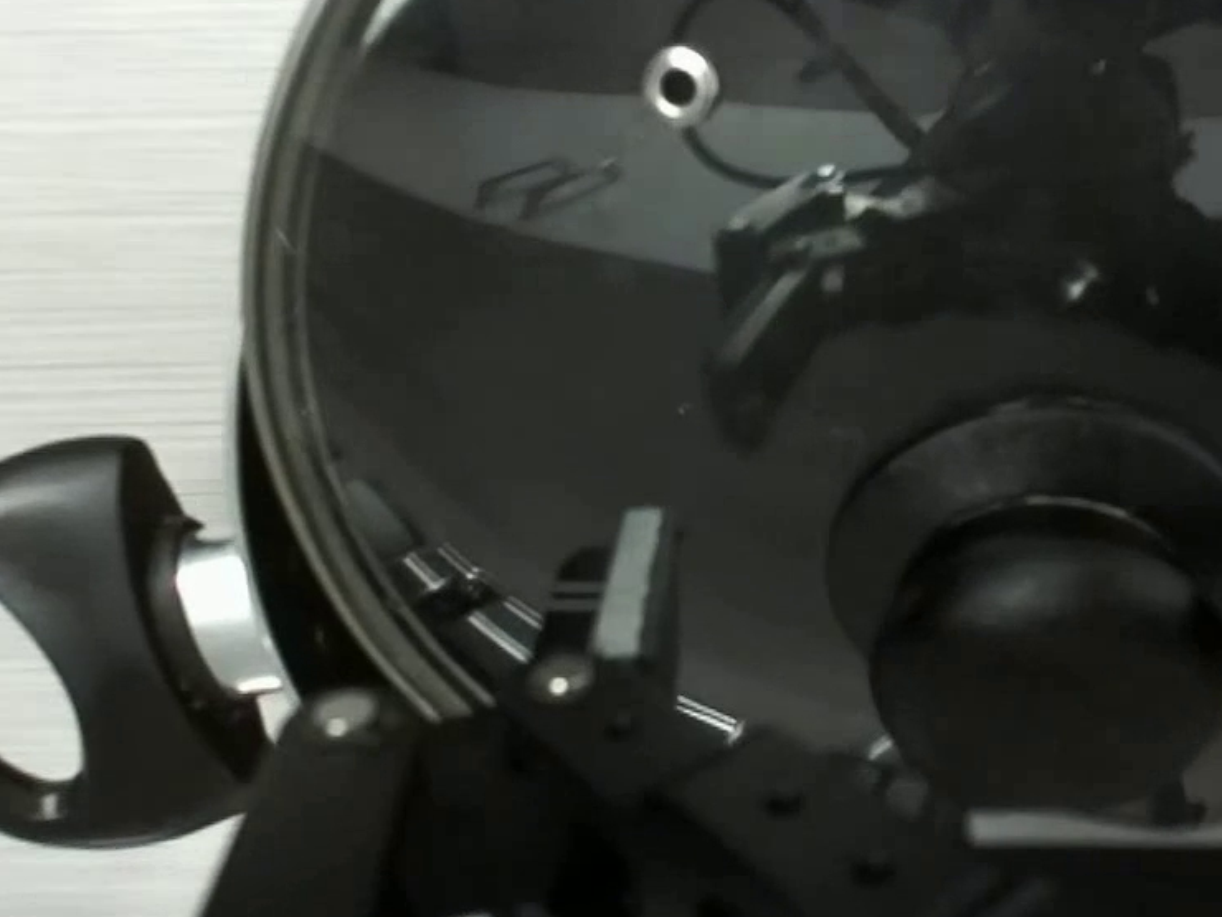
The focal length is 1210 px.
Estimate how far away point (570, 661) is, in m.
0.118
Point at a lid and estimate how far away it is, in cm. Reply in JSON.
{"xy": [1021, 209], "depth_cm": 15.4}
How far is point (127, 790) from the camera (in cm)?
23.1
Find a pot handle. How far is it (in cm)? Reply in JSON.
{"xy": [60, 526], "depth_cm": 21.4}
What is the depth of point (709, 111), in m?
0.155
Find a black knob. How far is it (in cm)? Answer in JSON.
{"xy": [1051, 655], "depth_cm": 14.3}
